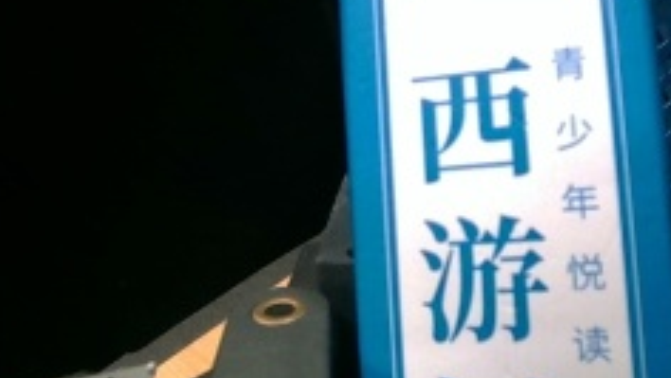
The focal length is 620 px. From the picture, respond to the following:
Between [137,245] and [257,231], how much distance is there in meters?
0.264

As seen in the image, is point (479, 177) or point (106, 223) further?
point (106, 223)

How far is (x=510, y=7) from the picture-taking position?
0.218 feet

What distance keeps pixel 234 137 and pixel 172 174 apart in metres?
0.150

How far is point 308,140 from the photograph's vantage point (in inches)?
58.25

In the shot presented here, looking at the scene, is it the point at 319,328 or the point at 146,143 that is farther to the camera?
the point at 146,143

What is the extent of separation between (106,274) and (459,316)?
1.286 m

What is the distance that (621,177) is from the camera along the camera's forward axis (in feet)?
0.205

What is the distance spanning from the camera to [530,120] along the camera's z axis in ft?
0.216

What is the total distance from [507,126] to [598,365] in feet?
0.091

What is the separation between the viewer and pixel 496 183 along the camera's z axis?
0.067m

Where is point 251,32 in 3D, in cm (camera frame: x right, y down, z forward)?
(-17.1, -33.0, 132.9)

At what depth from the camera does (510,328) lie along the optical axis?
0.067 meters

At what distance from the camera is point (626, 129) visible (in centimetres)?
6.2

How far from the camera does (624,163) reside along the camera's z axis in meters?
0.062

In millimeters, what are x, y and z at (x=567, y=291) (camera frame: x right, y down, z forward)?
(25, 11, 65)

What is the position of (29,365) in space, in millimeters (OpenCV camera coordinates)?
(-538, 314, 1222)

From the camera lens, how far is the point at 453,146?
0.226 ft

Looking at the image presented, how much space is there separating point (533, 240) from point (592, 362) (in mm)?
15

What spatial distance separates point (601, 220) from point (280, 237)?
144.3 cm

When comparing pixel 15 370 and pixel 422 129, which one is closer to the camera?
pixel 422 129
